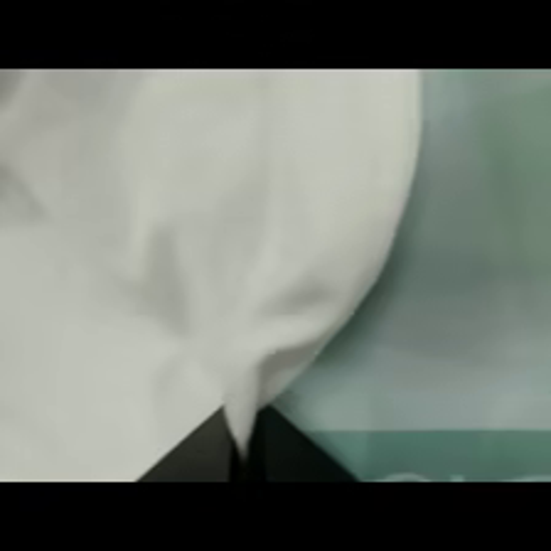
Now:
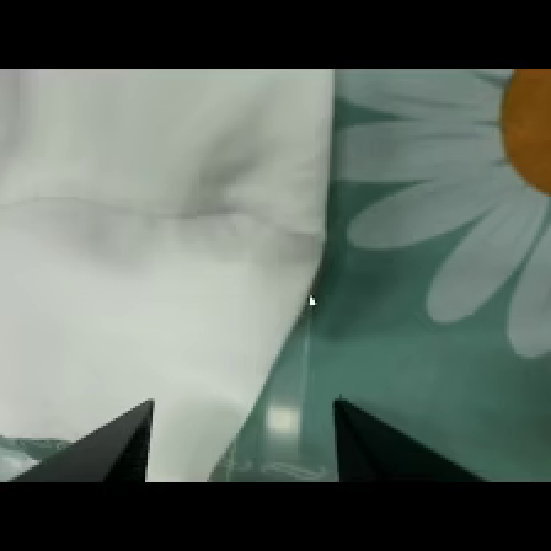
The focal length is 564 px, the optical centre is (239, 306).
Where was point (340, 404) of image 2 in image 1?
on the gripper
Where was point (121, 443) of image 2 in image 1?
on the gripper
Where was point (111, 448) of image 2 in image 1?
on the gripper
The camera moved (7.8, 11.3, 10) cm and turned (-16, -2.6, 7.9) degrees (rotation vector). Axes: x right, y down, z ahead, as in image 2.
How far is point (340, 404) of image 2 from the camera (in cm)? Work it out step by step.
Match in image 1: it moves with the camera, so can't triangulate
Depth by eye ≈ 18.8 cm
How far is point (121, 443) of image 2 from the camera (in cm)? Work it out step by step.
Match in image 1: it moves with the camera, so can't triangulate
Depth by eye ≈ 15.7 cm
